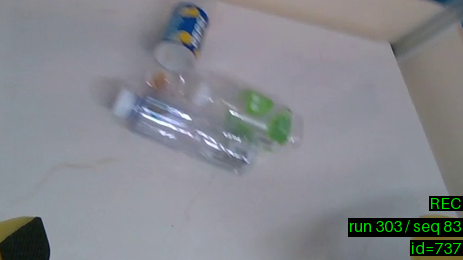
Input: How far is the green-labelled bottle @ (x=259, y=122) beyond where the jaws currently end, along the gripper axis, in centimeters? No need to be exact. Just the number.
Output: 35
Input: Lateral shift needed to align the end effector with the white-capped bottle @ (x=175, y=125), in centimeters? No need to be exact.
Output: 6 left
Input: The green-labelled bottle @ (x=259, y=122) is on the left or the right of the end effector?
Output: right
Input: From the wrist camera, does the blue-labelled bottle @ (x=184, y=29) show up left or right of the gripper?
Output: left
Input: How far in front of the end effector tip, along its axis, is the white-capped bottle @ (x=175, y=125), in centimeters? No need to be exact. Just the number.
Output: 34
